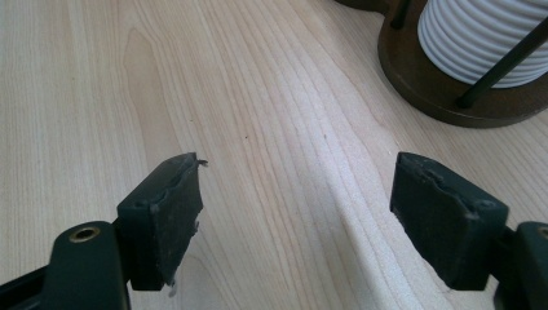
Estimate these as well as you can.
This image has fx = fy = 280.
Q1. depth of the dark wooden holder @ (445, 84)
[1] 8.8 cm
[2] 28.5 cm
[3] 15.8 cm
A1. 3

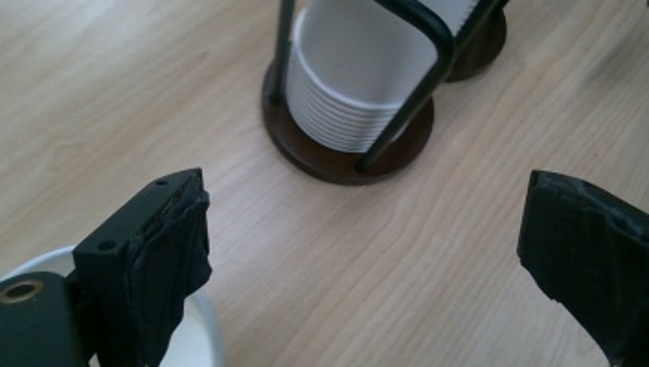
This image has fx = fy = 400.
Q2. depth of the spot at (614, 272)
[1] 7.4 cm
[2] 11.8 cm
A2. 1

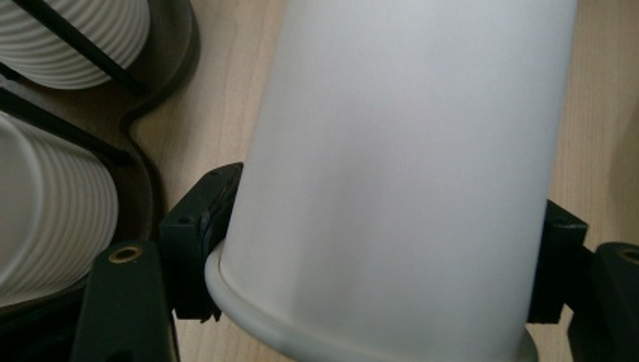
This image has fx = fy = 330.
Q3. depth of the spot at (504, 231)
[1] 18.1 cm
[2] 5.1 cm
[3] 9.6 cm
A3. 2

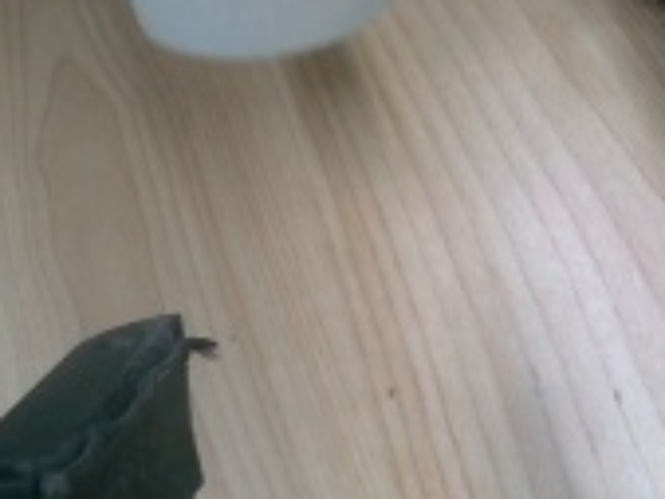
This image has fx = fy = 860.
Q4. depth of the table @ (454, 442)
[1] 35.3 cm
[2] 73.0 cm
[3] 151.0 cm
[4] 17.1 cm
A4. 4

